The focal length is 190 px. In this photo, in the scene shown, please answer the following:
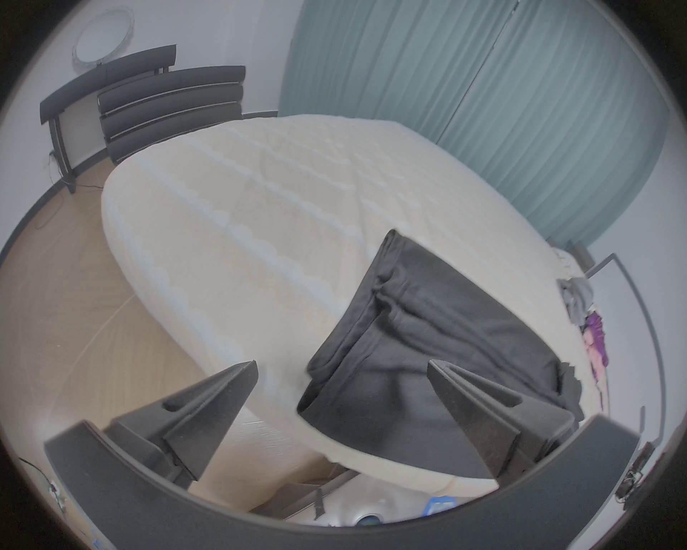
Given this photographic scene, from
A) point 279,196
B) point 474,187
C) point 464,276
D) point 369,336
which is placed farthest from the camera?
point 474,187

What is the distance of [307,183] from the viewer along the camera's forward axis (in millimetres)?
226

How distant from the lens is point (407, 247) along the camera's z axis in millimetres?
213

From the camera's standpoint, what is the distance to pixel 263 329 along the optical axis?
0.390ft

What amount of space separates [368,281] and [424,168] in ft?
1.60

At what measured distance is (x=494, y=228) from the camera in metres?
0.41

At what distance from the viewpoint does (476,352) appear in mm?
155

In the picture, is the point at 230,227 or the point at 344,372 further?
the point at 230,227

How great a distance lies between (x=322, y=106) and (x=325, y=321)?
210.5 centimetres

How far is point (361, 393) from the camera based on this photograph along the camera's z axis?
11.5 centimetres

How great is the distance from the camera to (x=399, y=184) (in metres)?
0.32

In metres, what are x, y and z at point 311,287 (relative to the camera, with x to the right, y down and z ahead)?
(-0.025, 0.010, 0.147)

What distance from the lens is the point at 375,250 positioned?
196 millimetres

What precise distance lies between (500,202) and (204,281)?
116.7cm

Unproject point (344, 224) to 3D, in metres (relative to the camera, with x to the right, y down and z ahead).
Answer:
(0.003, -0.056, 0.202)

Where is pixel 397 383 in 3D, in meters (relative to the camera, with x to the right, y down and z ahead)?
(0.041, 0.080, 0.123)

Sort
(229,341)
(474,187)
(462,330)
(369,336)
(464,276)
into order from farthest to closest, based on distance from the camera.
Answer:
(474,187), (464,276), (462,330), (369,336), (229,341)

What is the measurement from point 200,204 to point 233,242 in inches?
2.61

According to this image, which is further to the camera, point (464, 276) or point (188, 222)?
point (464, 276)

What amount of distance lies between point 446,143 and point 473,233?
1.36 m

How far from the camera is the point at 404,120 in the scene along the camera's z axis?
3.899 ft

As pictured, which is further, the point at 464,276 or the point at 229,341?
the point at 464,276

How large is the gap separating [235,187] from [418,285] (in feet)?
0.74
